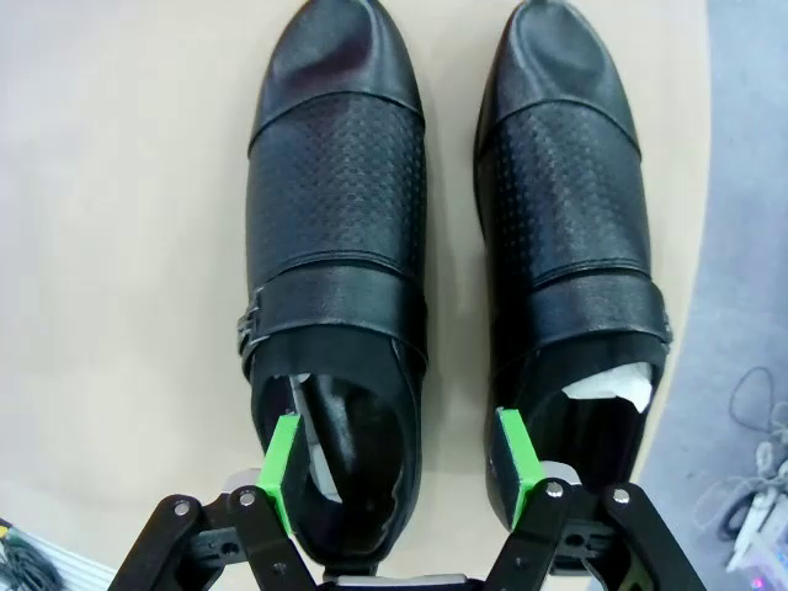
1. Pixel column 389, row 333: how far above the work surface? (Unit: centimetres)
Its height is 9.1 cm.
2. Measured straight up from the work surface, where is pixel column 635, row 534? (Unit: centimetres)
Its height is 16.8 cm.
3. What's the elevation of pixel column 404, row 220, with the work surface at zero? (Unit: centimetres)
Its height is 6.2 cm.
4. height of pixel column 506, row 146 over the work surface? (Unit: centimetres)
Its height is 3.7 cm.
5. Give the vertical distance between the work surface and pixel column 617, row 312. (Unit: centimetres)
Its height is 9.5 cm.
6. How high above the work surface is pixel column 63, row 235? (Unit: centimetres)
It's 0.0 cm up.
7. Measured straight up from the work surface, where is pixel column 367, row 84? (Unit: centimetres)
It's 4.0 cm up.
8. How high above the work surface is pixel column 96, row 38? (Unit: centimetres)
Its height is 0.0 cm.
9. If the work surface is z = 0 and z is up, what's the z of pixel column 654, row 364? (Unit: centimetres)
Its height is 9.9 cm.
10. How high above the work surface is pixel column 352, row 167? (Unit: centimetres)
Its height is 5.9 cm.
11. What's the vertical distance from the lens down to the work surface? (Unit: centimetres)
It's 23.3 cm up.
